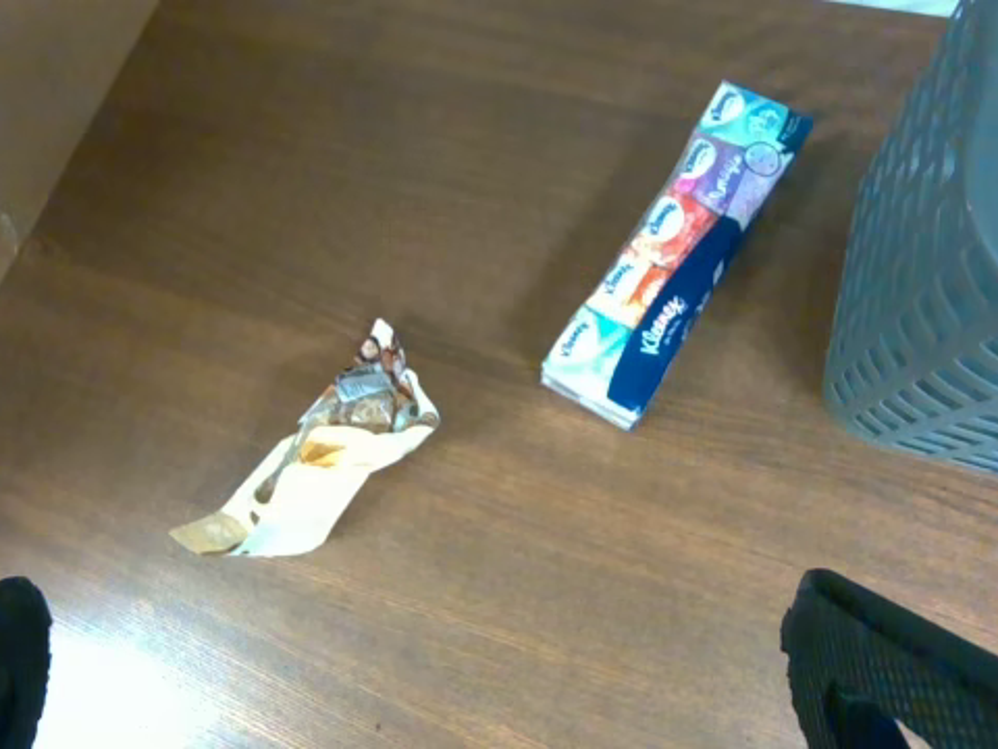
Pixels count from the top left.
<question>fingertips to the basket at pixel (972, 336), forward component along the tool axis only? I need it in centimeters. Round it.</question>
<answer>18</answer>
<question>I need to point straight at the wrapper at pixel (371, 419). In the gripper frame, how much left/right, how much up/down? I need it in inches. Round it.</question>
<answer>left 2, down 6</answer>
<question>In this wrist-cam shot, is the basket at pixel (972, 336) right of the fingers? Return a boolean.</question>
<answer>true</answer>
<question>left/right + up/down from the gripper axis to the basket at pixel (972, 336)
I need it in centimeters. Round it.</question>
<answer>right 21, down 3</answer>
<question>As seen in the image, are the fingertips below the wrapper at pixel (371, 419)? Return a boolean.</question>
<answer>true</answer>
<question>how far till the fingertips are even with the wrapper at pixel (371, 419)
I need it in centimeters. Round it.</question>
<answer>32</answer>
